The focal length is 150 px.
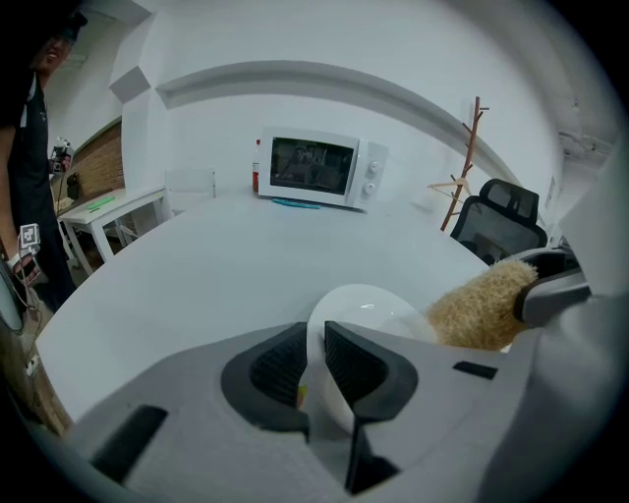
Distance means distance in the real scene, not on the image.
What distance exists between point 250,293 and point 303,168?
0.437m

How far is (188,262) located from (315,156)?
0.451 metres

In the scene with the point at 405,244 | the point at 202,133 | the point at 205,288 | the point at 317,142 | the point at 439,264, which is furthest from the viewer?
the point at 202,133

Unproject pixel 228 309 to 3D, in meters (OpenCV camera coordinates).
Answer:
(-0.087, 0.060, 0.131)

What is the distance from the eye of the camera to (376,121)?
27.42 inches

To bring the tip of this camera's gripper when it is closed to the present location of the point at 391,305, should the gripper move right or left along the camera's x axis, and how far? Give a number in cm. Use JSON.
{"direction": "right", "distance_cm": 7.6}

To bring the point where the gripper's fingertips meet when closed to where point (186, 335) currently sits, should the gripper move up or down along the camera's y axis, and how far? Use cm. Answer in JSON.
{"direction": "down", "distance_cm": 2.3}

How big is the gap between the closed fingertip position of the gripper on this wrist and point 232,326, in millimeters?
86

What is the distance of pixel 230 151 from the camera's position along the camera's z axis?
775 mm

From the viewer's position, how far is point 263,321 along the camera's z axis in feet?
0.421

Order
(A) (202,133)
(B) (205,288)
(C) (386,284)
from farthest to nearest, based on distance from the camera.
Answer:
(A) (202,133) > (C) (386,284) > (B) (205,288)

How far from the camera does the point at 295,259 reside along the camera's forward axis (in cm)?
22.2

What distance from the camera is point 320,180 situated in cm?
47.1

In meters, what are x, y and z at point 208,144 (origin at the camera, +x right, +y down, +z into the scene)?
(-0.706, -0.705, 0.737)

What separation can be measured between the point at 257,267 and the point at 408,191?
1131 mm

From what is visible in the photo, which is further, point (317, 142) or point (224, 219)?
point (317, 142)

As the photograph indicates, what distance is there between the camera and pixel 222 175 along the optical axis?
33.33 inches

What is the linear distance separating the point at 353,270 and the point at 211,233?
0.269m

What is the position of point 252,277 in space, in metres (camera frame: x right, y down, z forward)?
(-0.079, 0.034, 0.177)

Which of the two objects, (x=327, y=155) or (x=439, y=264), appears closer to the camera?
(x=439, y=264)

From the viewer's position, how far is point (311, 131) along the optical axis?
389mm

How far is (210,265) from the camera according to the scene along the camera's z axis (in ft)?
0.592

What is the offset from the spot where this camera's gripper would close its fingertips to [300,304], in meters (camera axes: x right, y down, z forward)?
(-0.024, 0.005, 0.044)

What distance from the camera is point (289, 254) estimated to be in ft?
0.759

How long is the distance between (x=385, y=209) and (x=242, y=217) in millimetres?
649

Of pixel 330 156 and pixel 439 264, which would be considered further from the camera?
pixel 330 156

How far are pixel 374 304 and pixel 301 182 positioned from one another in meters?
0.450
